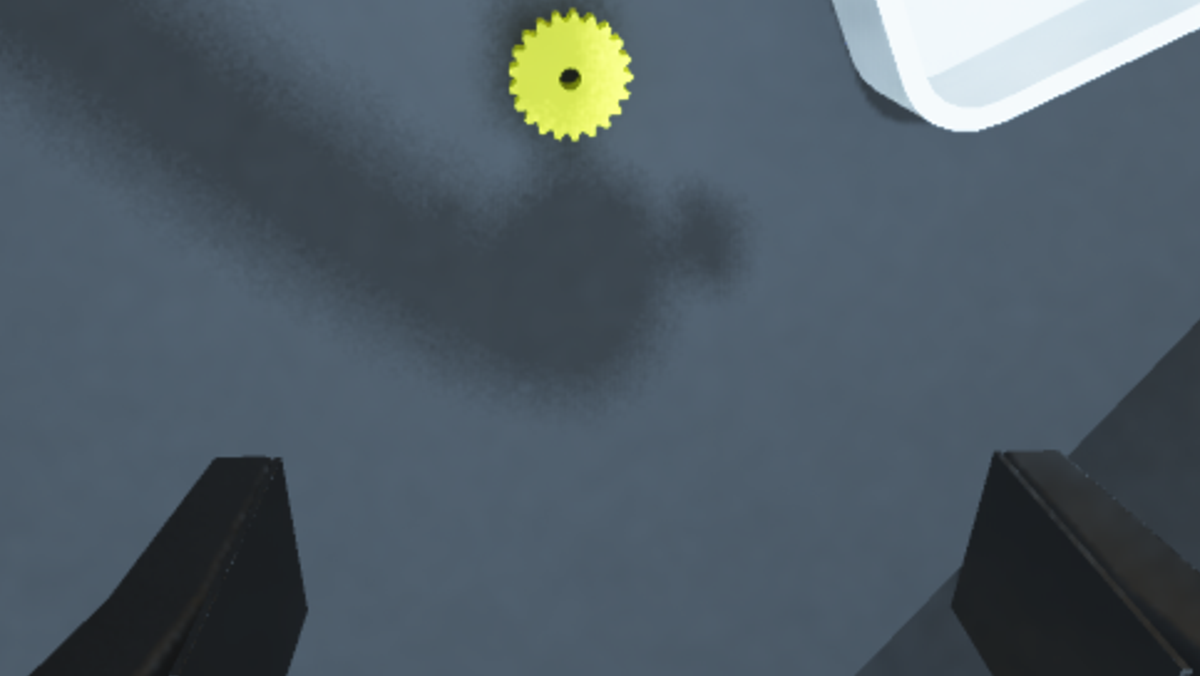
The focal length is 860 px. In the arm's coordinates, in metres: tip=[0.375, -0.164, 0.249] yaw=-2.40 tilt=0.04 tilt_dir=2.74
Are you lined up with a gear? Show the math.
Gear: at (555, 58)
Where the gripper would land: (552, 76)
Offset right in the picture ≈ 0.001 m
Offset up in the picture ≈ 0.007 m
Picture right, in the arm's axes = (cos(yaw), sin(yaw)) = (cos(-2.40), sin(-2.40)) = (-0.737, -0.675)
Picture up, in the arm's axes = (-sin(yaw), cos(yaw)) = (0.675, -0.737)
Move = offset right * picture right + offset up * picture up = 0.001 * (-0.737, -0.675) + 0.007 * (0.675, -0.737) = (0.004, -0.006) m
Target = tip + move = (0.375, -0.164) + (0.004, -0.006) = (0.379, -0.170) m
Length of the move = sqrt(0.004^2 + (-0.006)^2) = 0.007 m
Lined up (within 0.02 m)? 0.007 < 0.02, so yes
